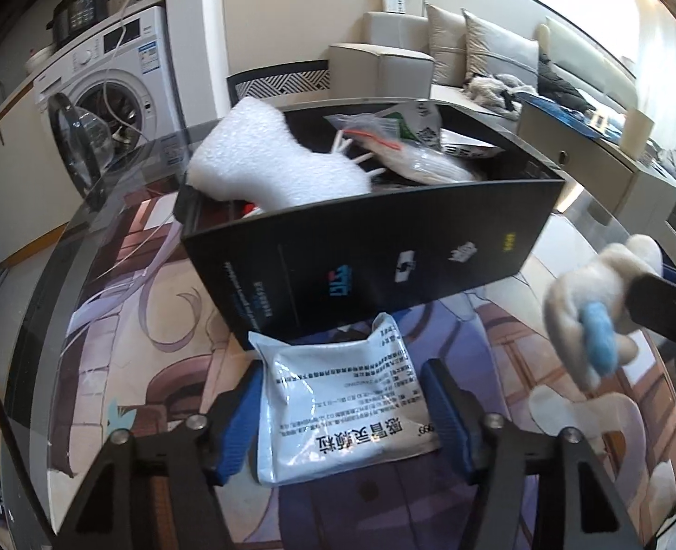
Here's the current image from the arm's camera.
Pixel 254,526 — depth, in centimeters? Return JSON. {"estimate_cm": 7.8}
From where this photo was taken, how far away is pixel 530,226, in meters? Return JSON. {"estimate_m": 0.127}
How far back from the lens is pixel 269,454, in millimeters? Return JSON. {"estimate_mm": 94}
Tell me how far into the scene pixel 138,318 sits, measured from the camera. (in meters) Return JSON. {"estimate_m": 0.147}
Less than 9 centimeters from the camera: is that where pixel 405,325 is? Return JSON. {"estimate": false}
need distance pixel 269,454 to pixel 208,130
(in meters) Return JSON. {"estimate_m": 0.493}
